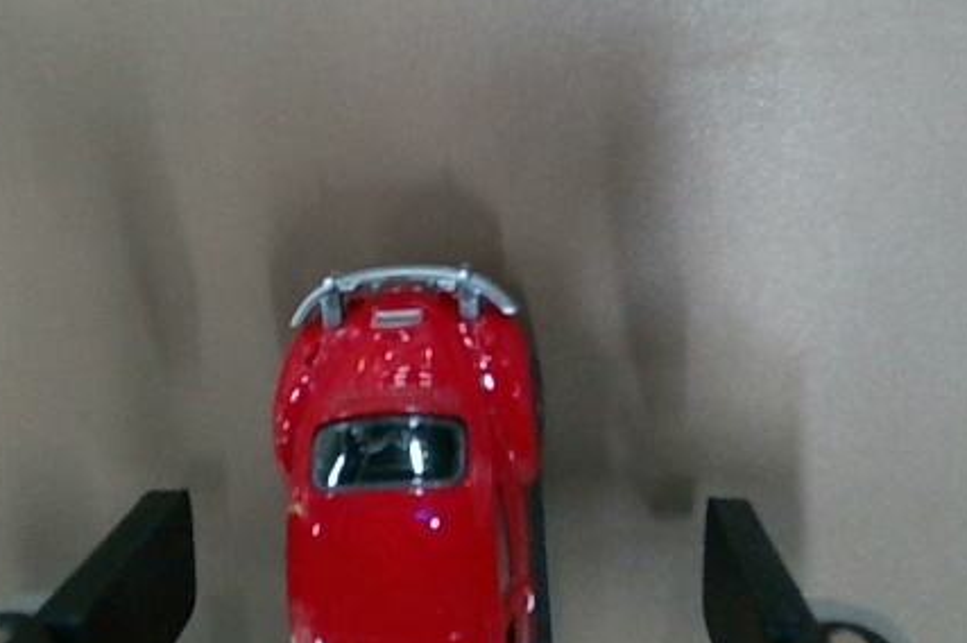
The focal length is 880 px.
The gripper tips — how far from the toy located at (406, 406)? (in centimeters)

5 cm

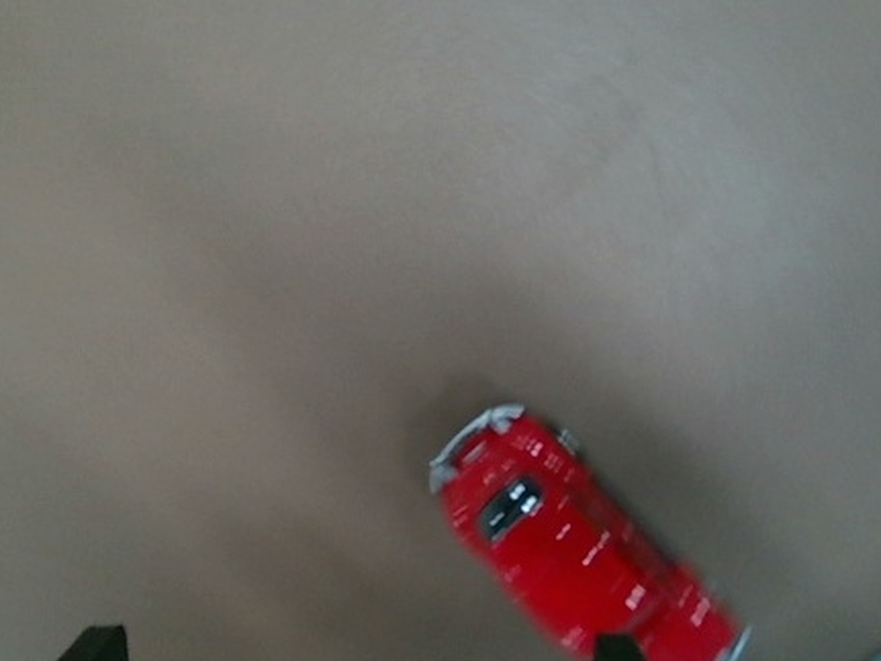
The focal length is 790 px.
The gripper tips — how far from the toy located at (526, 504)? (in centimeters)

8 cm

